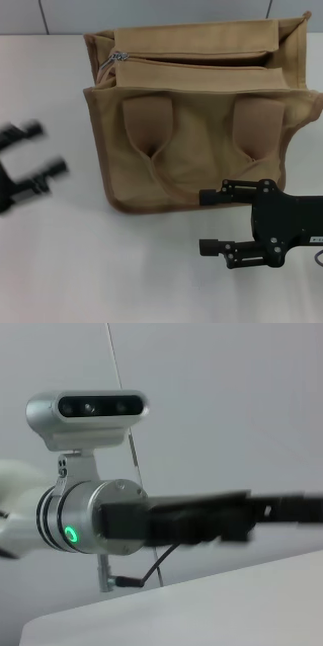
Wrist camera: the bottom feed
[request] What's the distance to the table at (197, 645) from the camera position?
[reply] 25.0 in
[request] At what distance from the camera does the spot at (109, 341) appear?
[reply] 31.7 in
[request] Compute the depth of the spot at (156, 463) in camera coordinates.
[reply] 33.1 in
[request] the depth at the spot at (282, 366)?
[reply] 33.4 in
